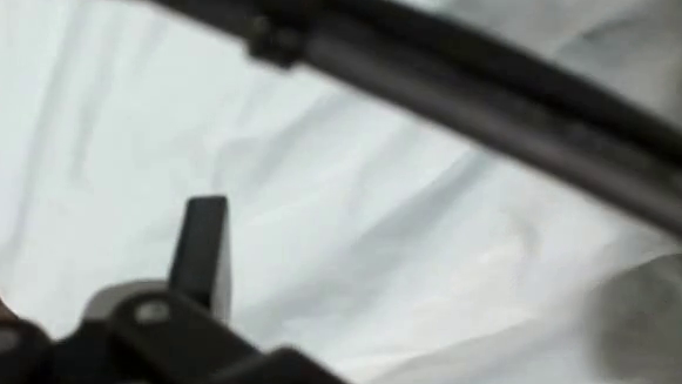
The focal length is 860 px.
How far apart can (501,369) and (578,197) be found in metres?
0.123

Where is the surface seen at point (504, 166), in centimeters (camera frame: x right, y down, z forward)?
(8.0, -1.3, 42.8)

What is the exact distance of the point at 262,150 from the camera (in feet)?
1.479

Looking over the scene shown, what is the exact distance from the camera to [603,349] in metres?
0.480

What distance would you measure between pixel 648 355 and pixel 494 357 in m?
0.081

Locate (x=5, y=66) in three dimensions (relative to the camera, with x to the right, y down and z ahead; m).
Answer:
(-0.181, -0.068, 0.454)

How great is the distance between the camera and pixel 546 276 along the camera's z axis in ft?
1.504

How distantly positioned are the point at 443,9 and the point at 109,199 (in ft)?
0.733

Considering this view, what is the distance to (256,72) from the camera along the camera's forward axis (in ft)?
1.398

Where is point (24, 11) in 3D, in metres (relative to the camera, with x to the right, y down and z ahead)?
(-0.163, -0.093, 0.433)

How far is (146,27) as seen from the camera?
1.388 feet

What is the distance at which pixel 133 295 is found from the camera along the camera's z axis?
117 mm

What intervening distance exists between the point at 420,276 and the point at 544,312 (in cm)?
6.9

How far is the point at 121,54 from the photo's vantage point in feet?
1.429

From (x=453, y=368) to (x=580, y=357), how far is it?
0.071 meters

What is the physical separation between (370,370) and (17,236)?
22.9 centimetres

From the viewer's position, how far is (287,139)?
444 mm

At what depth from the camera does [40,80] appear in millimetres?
455
